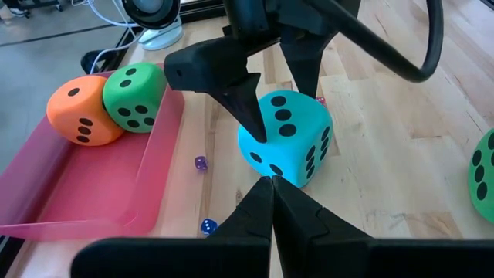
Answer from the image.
Given that the tray @ x=81, y=192 won't move, must the big dice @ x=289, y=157 go left or right to reach it? -> left
In the frame, is the orange die @ x=79, y=119 to the right or to the left of the big dice? -> left
Seen from the wrist camera, is moving the bright green die @ x=136, y=83 toward the big dice a move to the right or to the left? -> right
In the displayed image, does the big dice lie down or up relative to the bright green die @ x=136, y=83? -> down
Does sliding the tray @ x=81, y=192 across to the big dice bring it closer to the camera or take it farther from the camera? -> closer
Given a maximum jaw aperture of 4 cm, is the bright green die @ x=136, y=83 narrow enough to be grasped between the jaws? Reply YES or NO. -> NO
Destination is the bright green die @ x=136, y=83. Moving the big dice there: closer to the camera or farther from the camera? -> farther
Where is the bright green die @ x=136, y=83 vertically in the frame compared to the tray @ x=81, y=192, up or down? -> up
